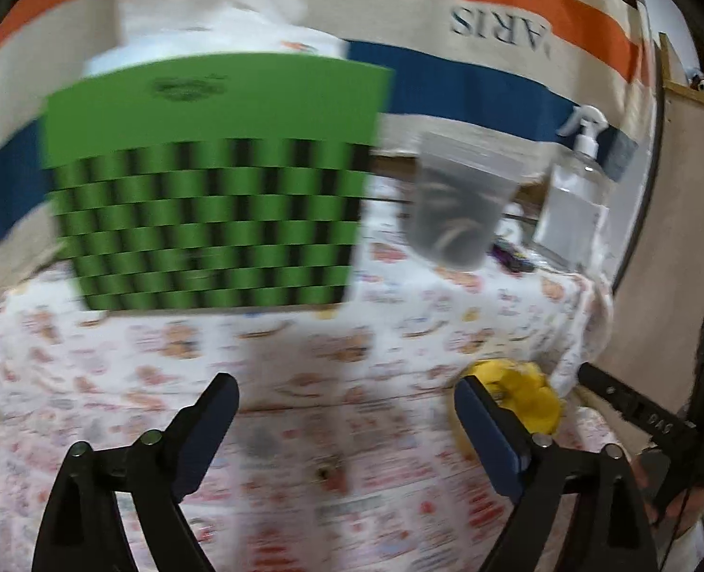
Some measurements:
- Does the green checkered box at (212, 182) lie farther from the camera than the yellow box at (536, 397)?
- no
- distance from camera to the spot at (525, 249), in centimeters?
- approx. 31.6 cm
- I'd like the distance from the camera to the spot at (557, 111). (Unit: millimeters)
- approx. 234 mm
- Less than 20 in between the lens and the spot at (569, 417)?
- yes
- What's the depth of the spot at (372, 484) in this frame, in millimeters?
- approx. 200 mm
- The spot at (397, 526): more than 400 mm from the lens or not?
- no
